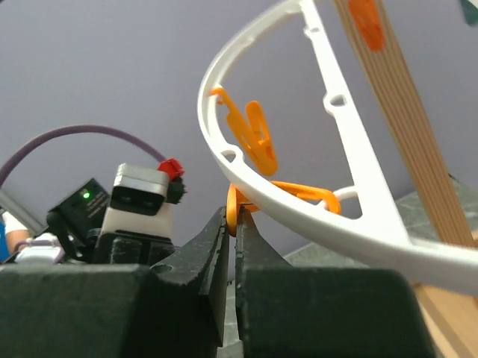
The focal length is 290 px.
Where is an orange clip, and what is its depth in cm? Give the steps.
Pixel: (364, 13)
Endpoints: (357, 27), (379, 20)
Apparent size = sqrt((379 - 357)^2 + (27 - 20)^2) = 23 px
Physical size ≈ 2.5 cm
Depth = focal length * physical size / apparent size = 290 * 2.5 / 23 = 31.5 cm
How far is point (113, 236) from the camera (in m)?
0.246
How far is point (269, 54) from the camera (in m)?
0.651
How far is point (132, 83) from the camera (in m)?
0.676
